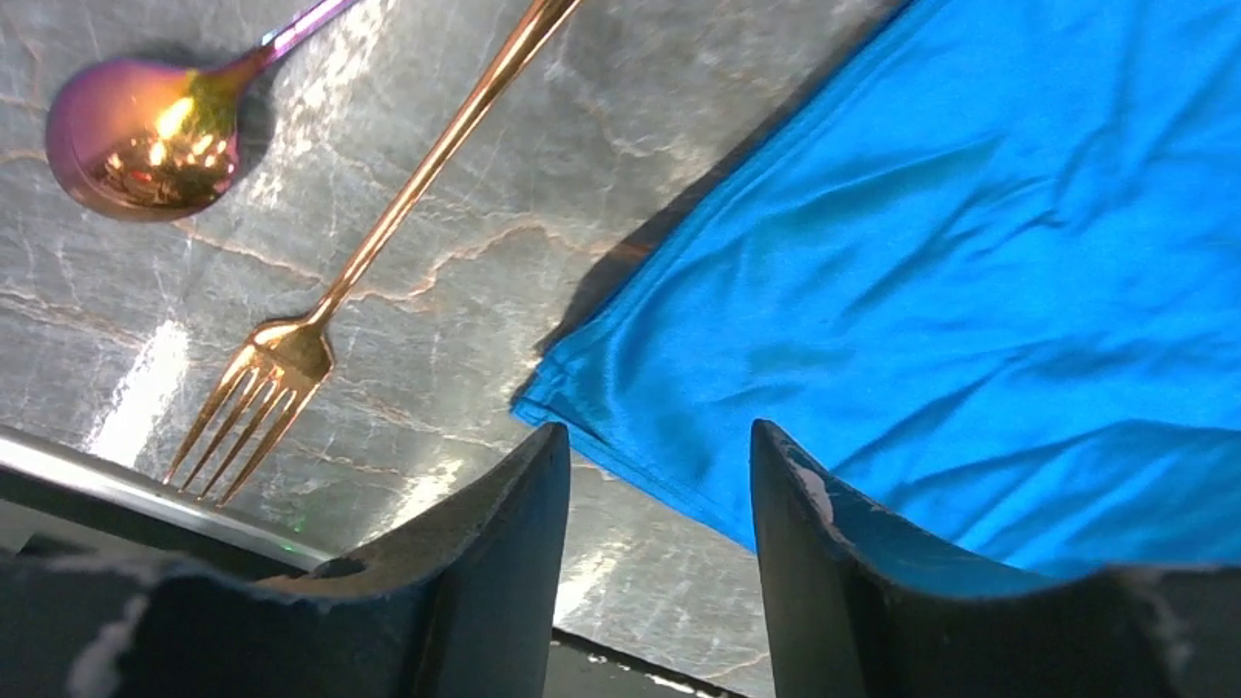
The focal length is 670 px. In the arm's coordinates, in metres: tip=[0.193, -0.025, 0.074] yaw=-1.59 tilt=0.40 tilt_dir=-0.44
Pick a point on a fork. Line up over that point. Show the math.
Fork: at (280, 366)
Where the gripper would land: (620, 306)
Offset right in the image ≈ -0.103 m
Offset up in the image ≈ -0.011 m
Image right, in the arm's axes = (cos(yaw), sin(yaw)) = (cos(-1.59), sin(-1.59)) = (-0.019, -1.000)
Image up, in the arm's axes = (-sin(yaw), cos(yaw)) = (1.000, -0.019)
Move = offset right * image right + offset up * image up = -0.103 * (-0.019, -1.000) + (-0.011) * (1.000, -0.019) = (-0.009, 0.103) m
New position = tip + move = (0.193, -0.025) + (-0.009, 0.103) = (0.184, 0.078) m
Length of the move = sqrt((-0.009)^2 + 0.103^2) = 0.103 m
Lined up already (within 0.02 m)? 0.103 >= 0.02, so no
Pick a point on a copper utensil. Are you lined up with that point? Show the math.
Copper utensil: at (142, 152)
Where the gripper would land: (620, 306)
Offset right in the image ≈ -0.112 m
Offset up in the image ≈ 0.055 m
Image right, in the arm's axes = (cos(yaw), sin(yaw)) = (cos(-1.59), sin(-1.59)) = (-0.019, -1.000)
Image up, in the arm's axes = (-sin(yaw), cos(yaw)) = (1.000, -0.019)
Move = offset right * image right + offset up * image up = -0.112 * (-0.019, -1.000) + 0.055 * (1.000, -0.019) = (0.057, 0.111) m
New position = tip + move = (0.193, -0.025) + (0.057, 0.111) = (0.250, 0.086) m
Length of the move = sqrt(0.057^2 + 0.111^2) = 0.125 m
Lined up (within 0.02 m)? 0.125 >= 0.02, so no
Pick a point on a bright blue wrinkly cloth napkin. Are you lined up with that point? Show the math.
Bright blue wrinkly cloth napkin: at (980, 283)
Where the gripper would land: (620, 306)
Offset right in the image ≈ 0.122 m
Offset up in the image ≈ -0.002 m
Image right, in the arm's axes = (cos(yaw), sin(yaw)) = (cos(-1.59), sin(-1.59)) = (-0.019, -1.000)
Image up, in the arm's axes = (-sin(yaw), cos(yaw)) = (1.000, -0.019)
Move = offset right * image right + offset up * image up = 0.122 * (-0.019, -1.000) + (-0.002) * (1.000, -0.019) = (-0.004, -0.122) m
New position = tip + move = (0.193, -0.025) + (-0.004, -0.122) = (0.189, -0.147) m
Length of the move = sqrt((-0.004)^2 + (-0.122)^2) = 0.122 m
Lined up (within 0.02 m)? 0.122 >= 0.02, so no
